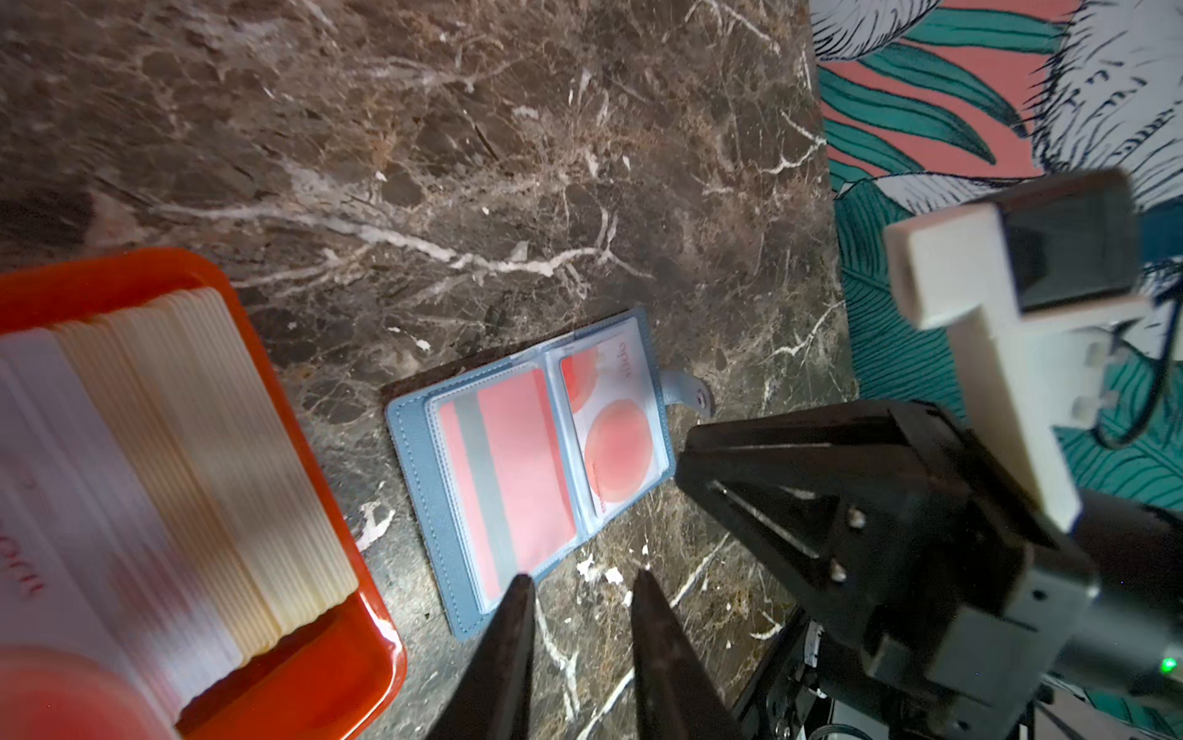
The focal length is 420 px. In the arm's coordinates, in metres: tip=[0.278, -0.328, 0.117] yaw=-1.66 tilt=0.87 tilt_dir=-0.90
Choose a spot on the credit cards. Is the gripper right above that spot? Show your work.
Credit cards: at (191, 449)
Going straight down, the gripper lands at: (416, 510)
Error right in the picture ≈ -0.067 m
Error up in the picture ≈ 0.031 m
Picture right, in the arm's axes = (cos(yaw), sin(yaw)) = (cos(-1.66), sin(-1.66)) = (-0.089, -0.996)
Picture up, in the arm's axes = (-sin(yaw), cos(yaw)) = (0.996, -0.089)
Move = error right * picture right + error up * picture up = -0.067 * (-0.089, -0.996) + 0.031 * (0.996, -0.089) = (0.037, 0.064) m
New position = tip + move = (0.278, -0.328) + (0.037, 0.064) = (0.315, -0.264) m
Distance to move = sqrt(0.037^2 + 0.064^2) = 0.074 m
Lined up (within 0.02 m)? 0.074 >= 0.02, so no
